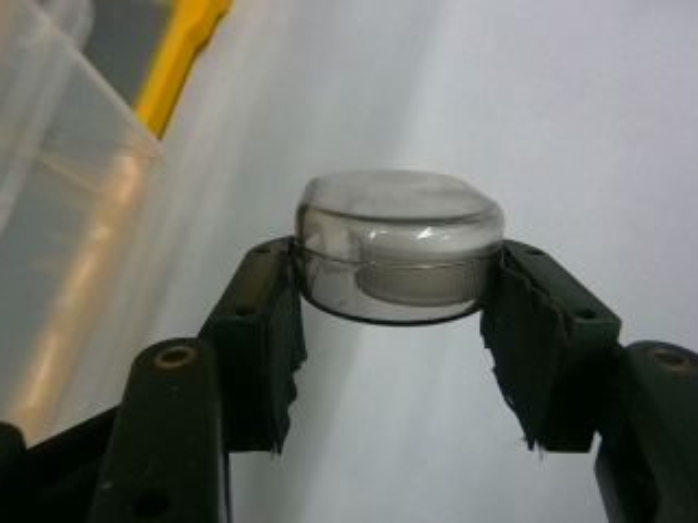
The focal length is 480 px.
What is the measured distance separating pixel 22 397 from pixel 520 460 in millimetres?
230

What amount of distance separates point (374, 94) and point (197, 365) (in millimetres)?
228

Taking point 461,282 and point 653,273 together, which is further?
point 653,273

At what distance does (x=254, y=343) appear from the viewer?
0.074 metres

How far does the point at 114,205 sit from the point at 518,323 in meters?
0.213

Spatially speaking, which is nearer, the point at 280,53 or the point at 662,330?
the point at 662,330

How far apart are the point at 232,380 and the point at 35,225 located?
18.0 centimetres

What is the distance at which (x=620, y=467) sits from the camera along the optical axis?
0.067 m

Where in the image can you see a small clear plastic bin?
[395,245]

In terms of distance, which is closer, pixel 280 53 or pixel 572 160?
pixel 572 160

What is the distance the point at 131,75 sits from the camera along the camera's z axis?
0.239 meters

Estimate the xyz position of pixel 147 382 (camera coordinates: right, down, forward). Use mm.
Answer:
(-28, 17, 64)

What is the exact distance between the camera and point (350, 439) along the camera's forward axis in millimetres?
228

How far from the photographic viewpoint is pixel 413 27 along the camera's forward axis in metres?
0.273

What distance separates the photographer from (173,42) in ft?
0.828

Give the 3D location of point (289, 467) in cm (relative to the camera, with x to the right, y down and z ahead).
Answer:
(-2.9, 9.9, 22.7)

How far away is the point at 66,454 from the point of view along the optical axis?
63 mm

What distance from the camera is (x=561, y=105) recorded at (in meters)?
0.258
